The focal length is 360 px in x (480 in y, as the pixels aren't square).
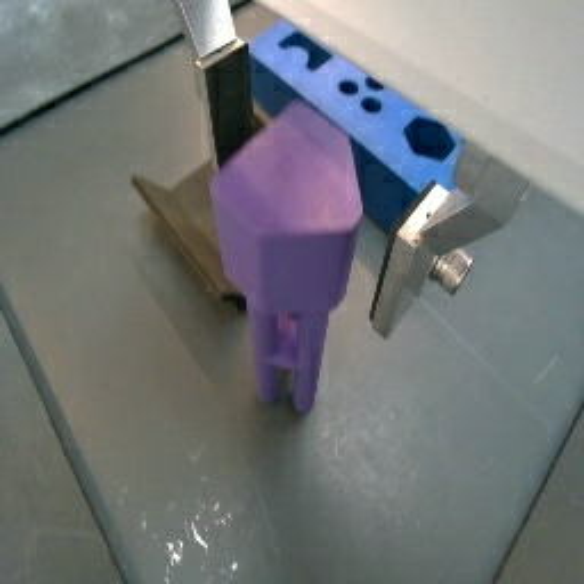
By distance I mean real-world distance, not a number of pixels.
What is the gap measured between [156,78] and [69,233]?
179mm

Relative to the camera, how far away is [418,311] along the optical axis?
28.2 centimetres

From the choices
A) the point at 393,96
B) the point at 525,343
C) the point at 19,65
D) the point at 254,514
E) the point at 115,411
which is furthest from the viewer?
the point at 19,65

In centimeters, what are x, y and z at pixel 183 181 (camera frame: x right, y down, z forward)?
(-9.4, -7.6, 32.7)

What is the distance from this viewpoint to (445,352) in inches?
10.52

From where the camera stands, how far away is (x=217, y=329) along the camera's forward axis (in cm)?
27.2

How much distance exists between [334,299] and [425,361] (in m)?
0.15

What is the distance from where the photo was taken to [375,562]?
0.21 meters

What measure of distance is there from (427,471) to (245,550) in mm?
122

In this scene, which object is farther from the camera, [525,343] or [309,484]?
[525,343]

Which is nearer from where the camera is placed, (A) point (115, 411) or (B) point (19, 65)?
(A) point (115, 411)

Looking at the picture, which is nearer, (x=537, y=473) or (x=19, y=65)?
(x=537, y=473)

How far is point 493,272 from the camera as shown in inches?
11.75

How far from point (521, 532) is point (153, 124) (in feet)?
1.31

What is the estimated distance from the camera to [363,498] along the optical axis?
224 millimetres

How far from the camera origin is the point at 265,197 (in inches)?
4.91

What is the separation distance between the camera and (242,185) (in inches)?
4.99

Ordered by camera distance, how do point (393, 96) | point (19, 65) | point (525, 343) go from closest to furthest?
point (525, 343), point (393, 96), point (19, 65)

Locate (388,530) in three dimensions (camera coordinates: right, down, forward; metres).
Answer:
(0.063, 0.110, 0.217)

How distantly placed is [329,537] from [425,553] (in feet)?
0.19

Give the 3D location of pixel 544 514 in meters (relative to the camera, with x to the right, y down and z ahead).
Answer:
(0.154, 0.100, 0.211)

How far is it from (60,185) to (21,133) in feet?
0.27

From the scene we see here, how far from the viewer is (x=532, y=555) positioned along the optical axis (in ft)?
0.66
